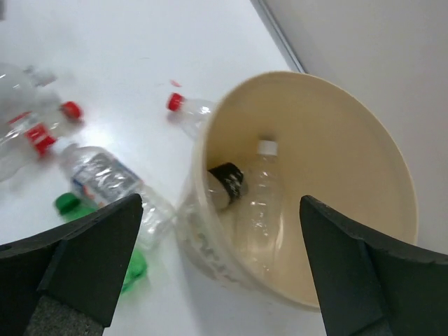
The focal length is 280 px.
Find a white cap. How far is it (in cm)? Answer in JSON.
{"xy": [268, 147], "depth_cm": 40.9}
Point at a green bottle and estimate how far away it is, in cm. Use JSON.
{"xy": [71, 206], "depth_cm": 37.8}
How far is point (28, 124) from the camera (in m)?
0.37
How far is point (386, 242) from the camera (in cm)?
8.3
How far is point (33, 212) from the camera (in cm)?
38.2
